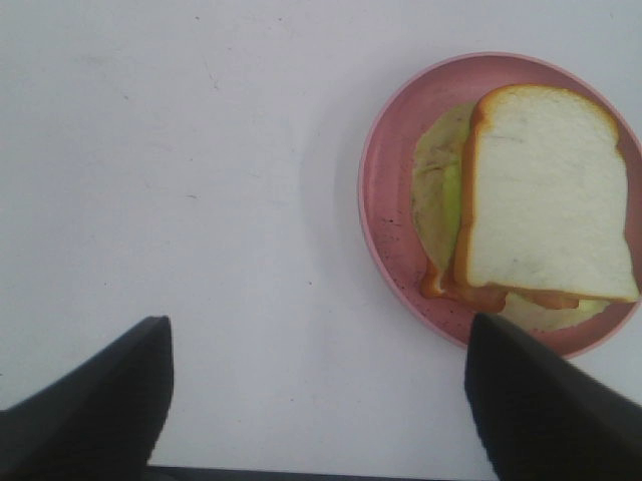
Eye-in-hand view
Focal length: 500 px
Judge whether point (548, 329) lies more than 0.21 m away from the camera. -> yes
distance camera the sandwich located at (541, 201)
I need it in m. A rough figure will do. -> 0.31
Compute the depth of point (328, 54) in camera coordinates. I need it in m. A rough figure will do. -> 0.37
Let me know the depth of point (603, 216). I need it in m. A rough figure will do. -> 0.31
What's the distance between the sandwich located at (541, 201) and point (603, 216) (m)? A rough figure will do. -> 0.04
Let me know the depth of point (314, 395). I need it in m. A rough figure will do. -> 0.32
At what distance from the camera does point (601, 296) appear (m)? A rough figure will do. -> 0.30
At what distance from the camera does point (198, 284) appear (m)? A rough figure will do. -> 0.32
